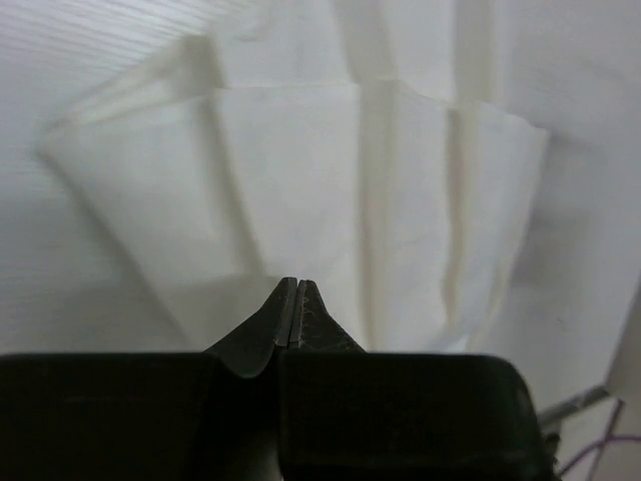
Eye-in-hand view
range delta the spot at (x=271, y=79) minus the spot at (x=19, y=244) (centimetres) ... 3.7
depth of the spot at (x=201, y=81) (centimetres) ... 19.0
Euclidean distance the spot at (x=201, y=81) to the spot at (x=559, y=212) (centimetres) ... 38.7
depth difference (the spot at (x=424, y=229) farther than the spot at (x=297, y=144)) (centimetres) ... 7.2
camera range to the spot at (x=559, y=212) (centimetres) ... 41.2
